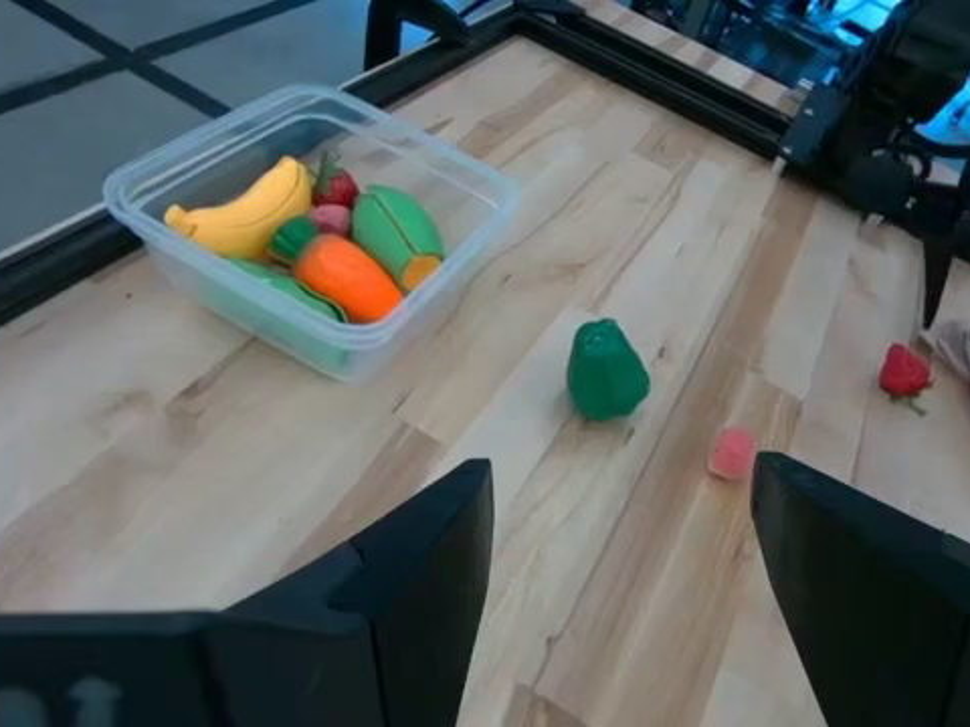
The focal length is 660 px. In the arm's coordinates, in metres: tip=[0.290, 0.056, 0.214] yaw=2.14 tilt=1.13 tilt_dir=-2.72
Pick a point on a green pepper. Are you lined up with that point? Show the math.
Green pepper: pixel (607, 372)
Where the gripper would land if lowered vertically: below the picture
Gap right in the picture ≈ 0.065 m
Gap up in the picture ≈ 0.190 m
Picture right, in the arm's axes = (cos(yaw), sin(yaw)) = (cos(2.14), sin(2.14)) = (-0.539, 0.842)
Picture up, in the arm's axes = (-sin(yaw), cos(yaw)) = (-0.842, -0.539)
Move = gap right * picture right + gap up * picture up = 0.065 * (-0.539, 0.842) + 0.190 * (-0.842, -0.539) = (-0.195, -0.048) m
Goal = tip + move = (0.290, 0.056) + (-0.195, -0.048) = (0.095, 0.008) m
Length of the move = sqrt((-0.195)^2 + (-0.048)^2) = 0.201 m
Lined up (within 0.02 m)? 0.201 >= 0.02, so no
